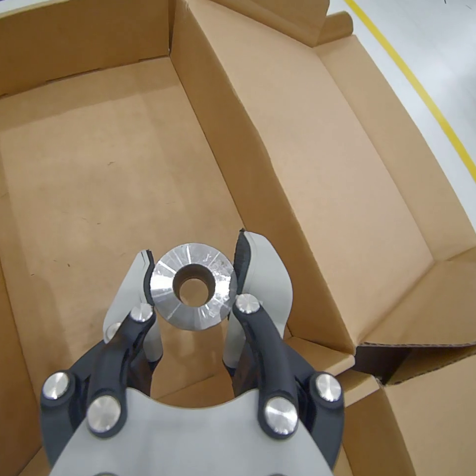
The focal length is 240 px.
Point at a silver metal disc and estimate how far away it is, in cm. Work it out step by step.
Pixel: (201, 261)
Endpoints: (153, 299), (234, 273)
Apparent span = sqrt((234 - 153)**2 + (299 - 273)**2) = 85 px
True span ~ 3.9 cm
Depth = focal length * true span / apparent span = 240 * 3.9 / 85 = 11.0 cm
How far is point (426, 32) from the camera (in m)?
1.41
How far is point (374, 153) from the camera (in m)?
0.26
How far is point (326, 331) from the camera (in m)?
0.15
